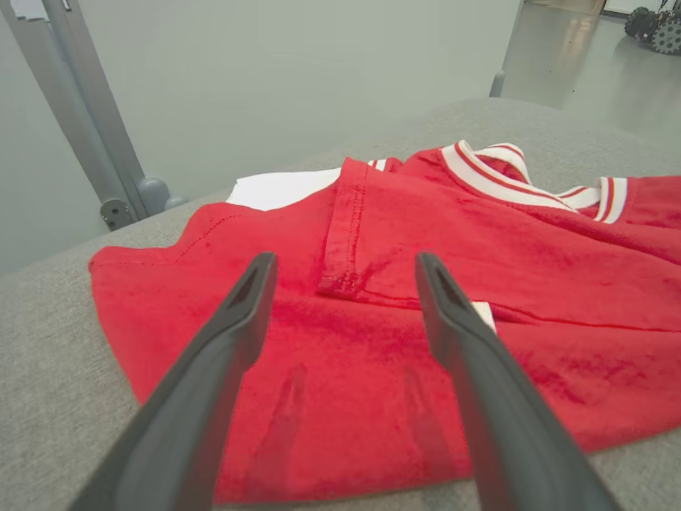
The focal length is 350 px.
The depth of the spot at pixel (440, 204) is 226 millimeters.
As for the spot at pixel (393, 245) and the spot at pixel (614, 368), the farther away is the spot at pixel (393, 245).
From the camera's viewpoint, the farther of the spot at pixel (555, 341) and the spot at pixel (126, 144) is the spot at pixel (126, 144).
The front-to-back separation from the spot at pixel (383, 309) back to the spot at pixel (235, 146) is 424 millimeters.
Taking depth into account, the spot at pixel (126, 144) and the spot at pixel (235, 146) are 171 millimeters apart.
